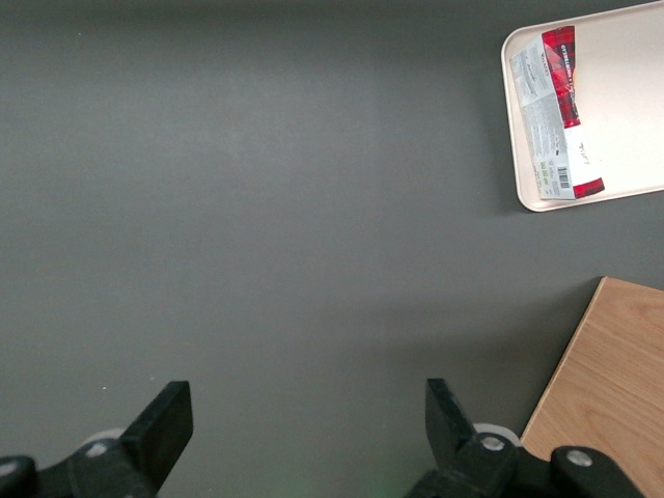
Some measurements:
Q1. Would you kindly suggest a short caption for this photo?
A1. Robot gripper over a grey surface

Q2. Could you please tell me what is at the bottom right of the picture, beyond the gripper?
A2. It is the corner of a flat-topped object with a light brown wood-grain surface.

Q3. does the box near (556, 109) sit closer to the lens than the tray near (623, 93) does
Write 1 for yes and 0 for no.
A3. 1

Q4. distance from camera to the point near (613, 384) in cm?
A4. 53.2

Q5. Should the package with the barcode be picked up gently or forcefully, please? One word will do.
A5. Gently

